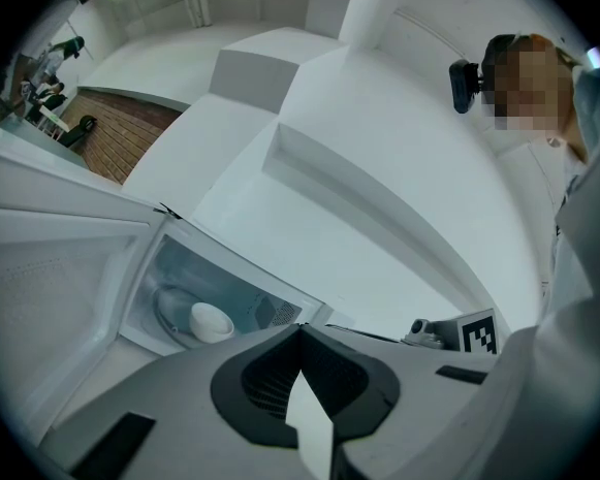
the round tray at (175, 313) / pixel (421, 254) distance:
989 mm
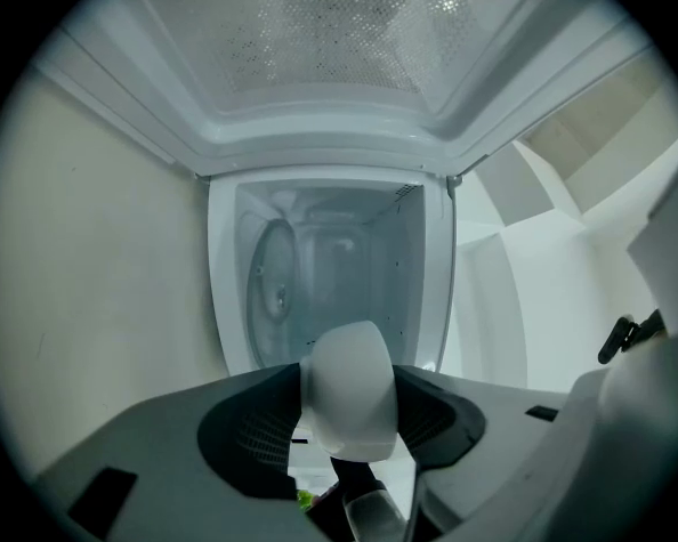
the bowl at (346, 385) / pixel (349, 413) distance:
17 mm
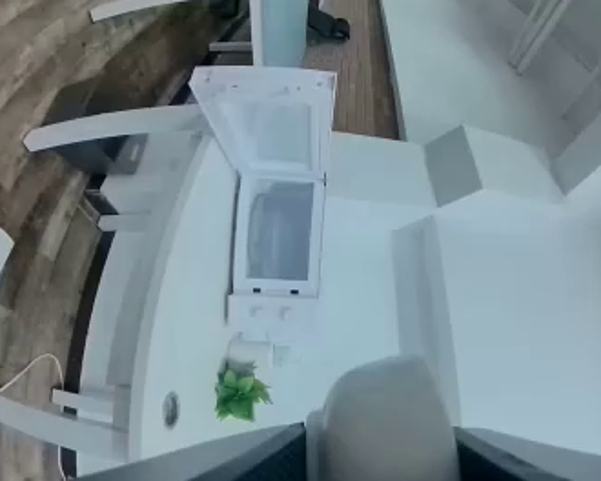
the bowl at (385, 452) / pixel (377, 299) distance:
974 mm
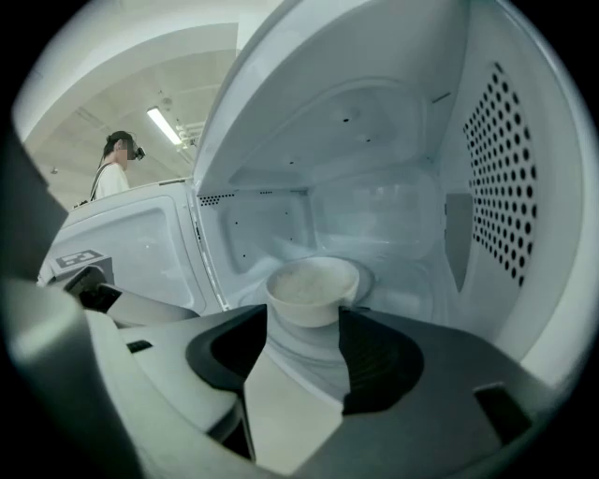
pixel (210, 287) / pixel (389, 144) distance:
331 mm
